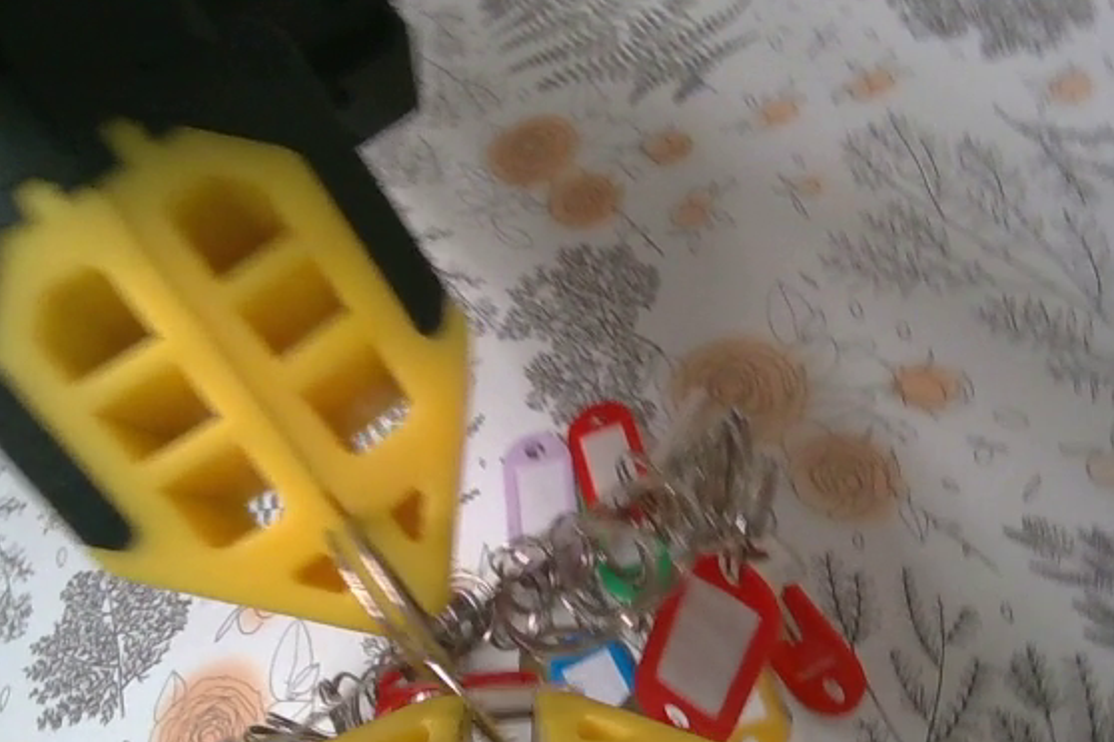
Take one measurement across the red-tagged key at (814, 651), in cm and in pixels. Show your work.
True size ~ 1.8 cm
Opposite edges: (782, 679), (837, 633)
Apparent size = sqrt((837 - 782)**2 + (679 - 633)**2) = 72 px
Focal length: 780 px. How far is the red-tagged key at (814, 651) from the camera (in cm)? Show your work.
Depth = focal length * true size / apparent size = 780 * 1.8 / 72 = 19.5 cm
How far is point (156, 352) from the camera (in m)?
0.084
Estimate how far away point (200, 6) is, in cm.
8.2
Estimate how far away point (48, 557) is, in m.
0.291
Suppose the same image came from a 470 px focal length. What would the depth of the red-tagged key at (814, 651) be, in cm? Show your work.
Depth = focal length * true size / apparent size = 470 * 1.8 / 72 = 11.8 cm
